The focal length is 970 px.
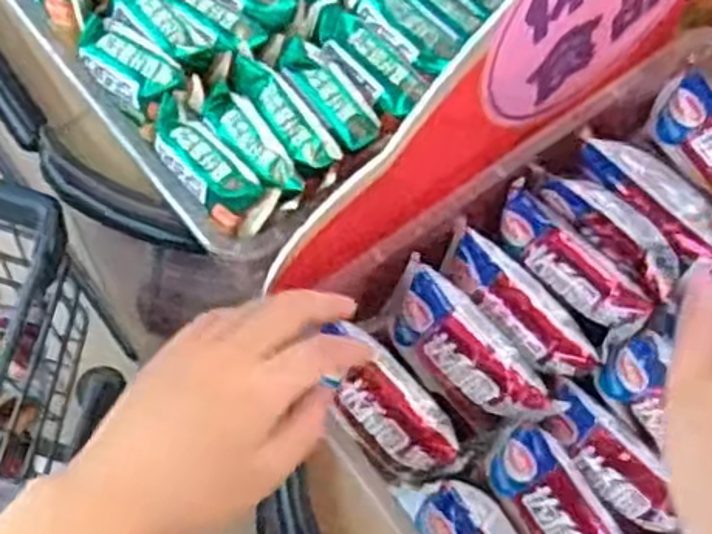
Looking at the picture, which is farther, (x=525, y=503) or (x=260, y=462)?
(x=525, y=503)

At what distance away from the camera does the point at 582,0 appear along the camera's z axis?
459 millimetres

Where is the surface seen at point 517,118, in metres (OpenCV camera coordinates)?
(0.079, -0.073, 0.499)

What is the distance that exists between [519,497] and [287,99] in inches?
8.56

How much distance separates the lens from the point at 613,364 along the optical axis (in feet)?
1.632

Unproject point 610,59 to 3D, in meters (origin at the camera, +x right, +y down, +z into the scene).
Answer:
(0.130, -0.106, 0.523)

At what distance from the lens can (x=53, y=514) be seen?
35.0cm

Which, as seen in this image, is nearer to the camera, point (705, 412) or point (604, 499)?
point (705, 412)

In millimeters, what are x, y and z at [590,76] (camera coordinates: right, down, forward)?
(119, -97, 520)

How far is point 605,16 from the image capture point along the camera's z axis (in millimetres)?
489

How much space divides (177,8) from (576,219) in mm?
228

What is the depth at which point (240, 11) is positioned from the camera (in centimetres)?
47.9

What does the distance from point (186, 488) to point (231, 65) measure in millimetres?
206

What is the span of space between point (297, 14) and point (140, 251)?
0.469 m

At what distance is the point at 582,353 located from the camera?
0.487 metres

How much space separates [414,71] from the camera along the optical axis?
473 millimetres

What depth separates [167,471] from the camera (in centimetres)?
37.0

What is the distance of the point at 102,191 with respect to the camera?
0.653m

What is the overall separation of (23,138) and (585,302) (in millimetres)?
378

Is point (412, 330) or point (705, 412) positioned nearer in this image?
point (705, 412)

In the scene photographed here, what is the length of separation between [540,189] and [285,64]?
5.89 inches
